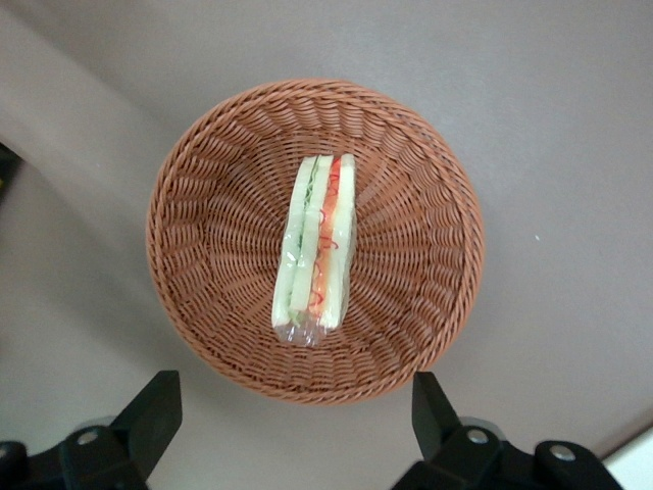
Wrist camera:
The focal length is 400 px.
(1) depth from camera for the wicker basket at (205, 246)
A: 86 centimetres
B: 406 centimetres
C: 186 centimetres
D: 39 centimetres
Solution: D
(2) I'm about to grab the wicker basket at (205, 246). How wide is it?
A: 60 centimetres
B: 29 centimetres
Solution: B
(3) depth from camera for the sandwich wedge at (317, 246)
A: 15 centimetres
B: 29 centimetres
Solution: B
